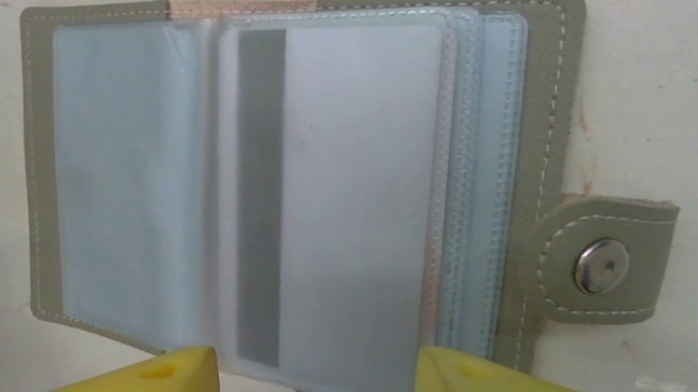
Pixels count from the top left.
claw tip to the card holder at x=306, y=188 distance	4 cm
